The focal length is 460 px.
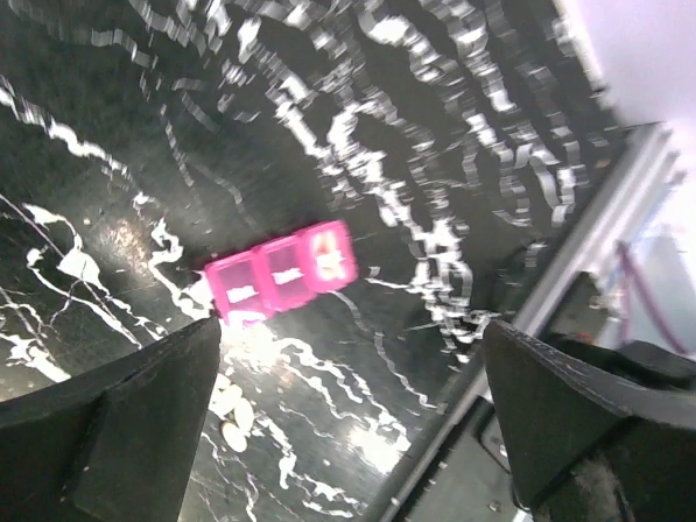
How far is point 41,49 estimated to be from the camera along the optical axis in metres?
0.217

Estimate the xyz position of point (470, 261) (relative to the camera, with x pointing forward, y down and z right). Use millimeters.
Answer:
(368, 1, 100)

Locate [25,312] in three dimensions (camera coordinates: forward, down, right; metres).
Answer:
(0.220, 0.025, -0.156)

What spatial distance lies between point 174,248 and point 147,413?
16.9cm

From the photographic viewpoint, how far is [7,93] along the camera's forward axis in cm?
21.2

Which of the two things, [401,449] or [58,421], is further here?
[401,449]

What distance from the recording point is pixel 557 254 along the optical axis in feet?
1.424

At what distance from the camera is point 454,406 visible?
38.0 cm

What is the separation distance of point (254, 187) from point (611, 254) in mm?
386

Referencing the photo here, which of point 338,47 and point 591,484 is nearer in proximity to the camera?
point 591,484

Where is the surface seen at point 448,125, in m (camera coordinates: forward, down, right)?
(0.346, -0.104, 0.076)

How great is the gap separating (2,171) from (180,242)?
8.5cm

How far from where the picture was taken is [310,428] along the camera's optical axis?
0.998ft

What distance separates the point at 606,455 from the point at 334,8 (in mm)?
296

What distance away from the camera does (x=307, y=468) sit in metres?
0.305

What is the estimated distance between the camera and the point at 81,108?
226 mm

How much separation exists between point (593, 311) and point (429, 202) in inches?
9.02

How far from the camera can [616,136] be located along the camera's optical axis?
0.468 meters

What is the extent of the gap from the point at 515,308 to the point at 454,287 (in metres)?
0.083

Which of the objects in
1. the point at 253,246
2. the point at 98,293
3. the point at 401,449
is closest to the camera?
the point at 98,293

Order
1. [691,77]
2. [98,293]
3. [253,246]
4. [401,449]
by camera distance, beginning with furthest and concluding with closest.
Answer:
[691,77], [401,449], [253,246], [98,293]

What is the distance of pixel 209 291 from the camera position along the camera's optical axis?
26.4 cm
